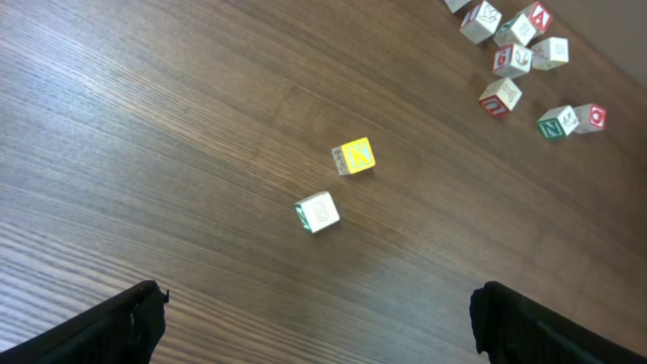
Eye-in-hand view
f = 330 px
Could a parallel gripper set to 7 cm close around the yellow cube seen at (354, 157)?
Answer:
Yes.
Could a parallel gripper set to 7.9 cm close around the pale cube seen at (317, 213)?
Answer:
Yes.
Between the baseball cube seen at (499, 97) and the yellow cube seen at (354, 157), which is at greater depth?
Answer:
The baseball cube, by depth.
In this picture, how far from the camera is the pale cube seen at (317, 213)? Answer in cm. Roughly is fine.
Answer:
31 cm, roughly.
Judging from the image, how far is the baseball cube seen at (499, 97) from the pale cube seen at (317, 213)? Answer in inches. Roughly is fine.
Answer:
Roughly 10 in in a straight line.
